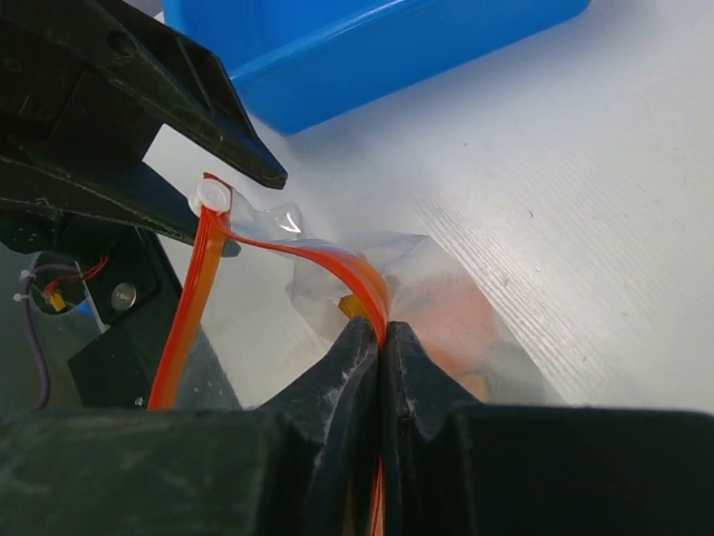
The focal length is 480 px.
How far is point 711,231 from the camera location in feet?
1.14

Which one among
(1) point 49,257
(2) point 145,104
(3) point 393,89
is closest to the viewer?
(2) point 145,104

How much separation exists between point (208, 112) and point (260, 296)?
267mm

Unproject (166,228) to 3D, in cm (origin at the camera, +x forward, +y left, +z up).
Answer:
(21.5, 8.3, 1.7)

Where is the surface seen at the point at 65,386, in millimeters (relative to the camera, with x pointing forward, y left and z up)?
(493, 288, -118)

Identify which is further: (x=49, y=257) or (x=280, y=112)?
(x=49, y=257)

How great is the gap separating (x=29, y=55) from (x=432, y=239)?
1.004ft

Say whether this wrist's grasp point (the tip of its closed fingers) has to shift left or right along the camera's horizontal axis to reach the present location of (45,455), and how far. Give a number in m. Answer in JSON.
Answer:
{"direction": "left", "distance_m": 0.028}

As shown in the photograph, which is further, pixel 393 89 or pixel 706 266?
pixel 393 89

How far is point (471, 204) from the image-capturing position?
0.42 meters

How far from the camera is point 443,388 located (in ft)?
0.29

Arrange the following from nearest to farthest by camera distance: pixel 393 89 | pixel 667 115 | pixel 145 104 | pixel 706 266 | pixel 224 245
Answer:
pixel 145 104 < pixel 224 245 < pixel 706 266 < pixel 667 115 < pixel 393 89

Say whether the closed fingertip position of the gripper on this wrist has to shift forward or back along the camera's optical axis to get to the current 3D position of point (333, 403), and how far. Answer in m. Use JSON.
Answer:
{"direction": "back", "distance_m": 0.069}

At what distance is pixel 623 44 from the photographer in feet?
1.35

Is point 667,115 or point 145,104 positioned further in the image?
point 667,115

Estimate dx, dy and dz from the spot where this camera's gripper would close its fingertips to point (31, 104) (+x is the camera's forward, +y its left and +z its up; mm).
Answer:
(40, 131, 80)

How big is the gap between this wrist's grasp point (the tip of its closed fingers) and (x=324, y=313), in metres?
0.28

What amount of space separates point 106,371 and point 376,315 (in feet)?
1.44

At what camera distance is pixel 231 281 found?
1.545 feet

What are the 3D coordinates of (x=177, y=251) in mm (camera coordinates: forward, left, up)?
(501, 181, 17)

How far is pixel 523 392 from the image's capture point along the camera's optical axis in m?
0.36

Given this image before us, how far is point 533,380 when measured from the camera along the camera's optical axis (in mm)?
360

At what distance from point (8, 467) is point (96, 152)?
208 millimetres

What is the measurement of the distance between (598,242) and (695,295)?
0.08 meters

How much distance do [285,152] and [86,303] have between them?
0.26 m

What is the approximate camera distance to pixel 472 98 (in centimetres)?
44.5

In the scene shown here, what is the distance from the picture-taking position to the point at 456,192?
423 millimetres
